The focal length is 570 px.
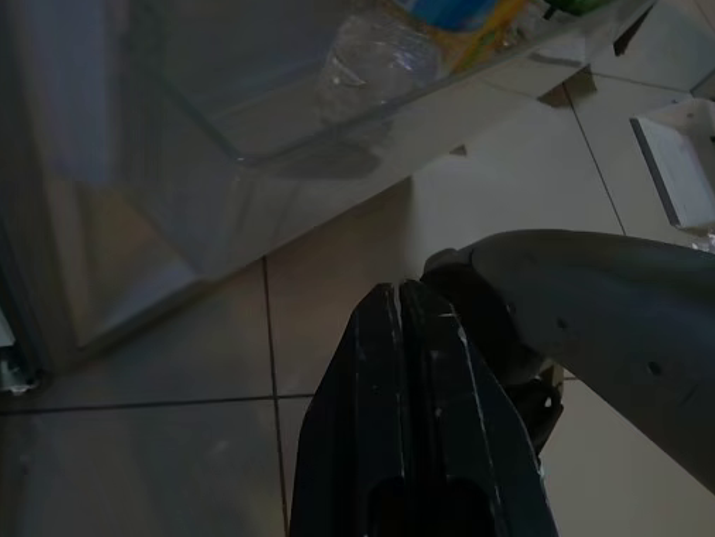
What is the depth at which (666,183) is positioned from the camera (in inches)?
39.16

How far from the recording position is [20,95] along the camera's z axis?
216 millimetres

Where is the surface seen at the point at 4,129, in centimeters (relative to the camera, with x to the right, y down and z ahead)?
(-14.4, -5.7, 22.6)

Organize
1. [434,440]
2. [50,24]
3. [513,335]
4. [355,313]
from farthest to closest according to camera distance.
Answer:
[513,335]
[50,24]
[355,313]
[434,440]

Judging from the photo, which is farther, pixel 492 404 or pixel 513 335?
pixel 513 335

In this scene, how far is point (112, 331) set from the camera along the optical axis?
0.53 metres

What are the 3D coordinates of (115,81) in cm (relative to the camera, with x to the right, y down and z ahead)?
(-9.7, -7.5, 22.2)

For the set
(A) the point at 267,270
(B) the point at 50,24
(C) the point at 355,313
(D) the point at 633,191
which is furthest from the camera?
(D) the point at 633,191

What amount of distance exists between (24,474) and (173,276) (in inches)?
8.82

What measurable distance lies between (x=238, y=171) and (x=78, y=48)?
3.32 inches

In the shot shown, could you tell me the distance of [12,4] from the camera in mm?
183

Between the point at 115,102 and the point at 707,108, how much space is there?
3.808ft

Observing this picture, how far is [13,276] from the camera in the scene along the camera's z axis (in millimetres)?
336

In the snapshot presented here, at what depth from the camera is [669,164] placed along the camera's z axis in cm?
102.1

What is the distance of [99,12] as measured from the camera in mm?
194

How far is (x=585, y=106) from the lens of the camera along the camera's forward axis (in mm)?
1043

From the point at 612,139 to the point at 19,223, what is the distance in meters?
1.00

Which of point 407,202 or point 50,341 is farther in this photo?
point 407,202

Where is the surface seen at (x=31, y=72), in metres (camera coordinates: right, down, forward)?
(-0.123, -0.074, 0.209)

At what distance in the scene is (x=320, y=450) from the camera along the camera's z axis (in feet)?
0.23

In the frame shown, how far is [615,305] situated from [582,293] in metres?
0.02

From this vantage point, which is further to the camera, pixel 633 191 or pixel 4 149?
pixel 633 191

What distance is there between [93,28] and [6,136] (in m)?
0.07
